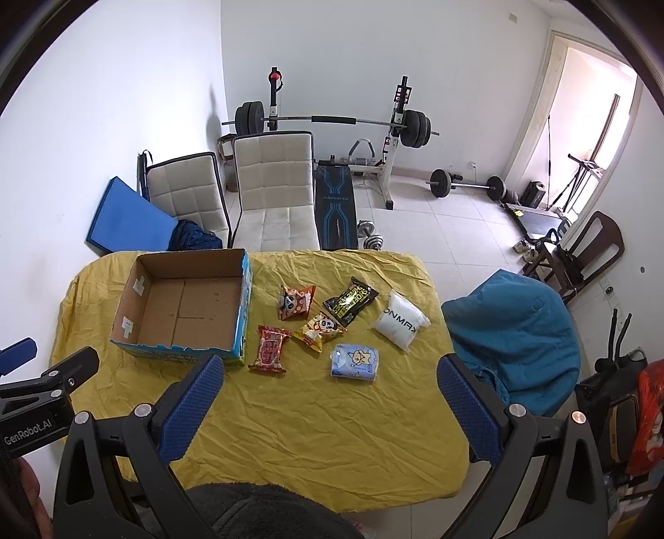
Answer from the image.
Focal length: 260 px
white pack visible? yes
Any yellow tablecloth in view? yes
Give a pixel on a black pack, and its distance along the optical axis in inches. (350,306), 24 in
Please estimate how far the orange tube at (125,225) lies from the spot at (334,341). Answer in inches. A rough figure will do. orange tube not found
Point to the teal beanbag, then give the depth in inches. (511,332), 23 in
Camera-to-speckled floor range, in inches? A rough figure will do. no speckled floor in view
